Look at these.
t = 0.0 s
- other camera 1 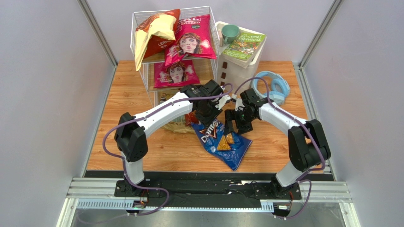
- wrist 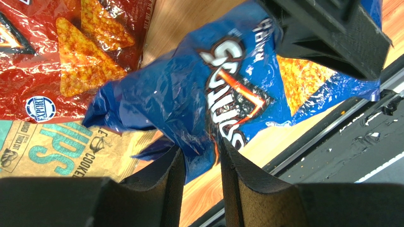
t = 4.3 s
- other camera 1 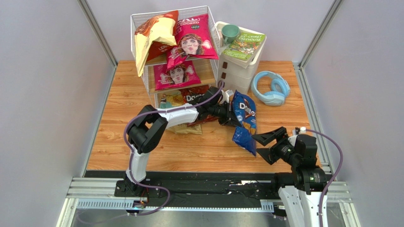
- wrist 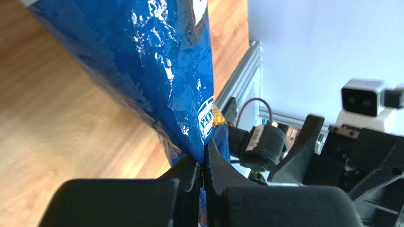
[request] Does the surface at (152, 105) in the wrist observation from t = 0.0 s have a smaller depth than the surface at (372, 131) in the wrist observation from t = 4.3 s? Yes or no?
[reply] Yes
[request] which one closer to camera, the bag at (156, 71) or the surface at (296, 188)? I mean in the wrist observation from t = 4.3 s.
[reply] The surface at (296, 188)
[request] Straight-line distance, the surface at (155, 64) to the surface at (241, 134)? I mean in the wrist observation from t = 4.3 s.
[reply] 36.5 cm
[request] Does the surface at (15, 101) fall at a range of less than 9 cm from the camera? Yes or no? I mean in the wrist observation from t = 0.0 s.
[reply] No
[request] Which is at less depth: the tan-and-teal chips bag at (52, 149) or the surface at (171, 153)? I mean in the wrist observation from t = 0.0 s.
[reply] The surface at (171, 153)
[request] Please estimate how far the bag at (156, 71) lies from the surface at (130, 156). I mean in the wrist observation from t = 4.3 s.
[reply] 19.4 cm
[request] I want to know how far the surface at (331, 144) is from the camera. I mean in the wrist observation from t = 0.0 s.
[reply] 32.0 cm
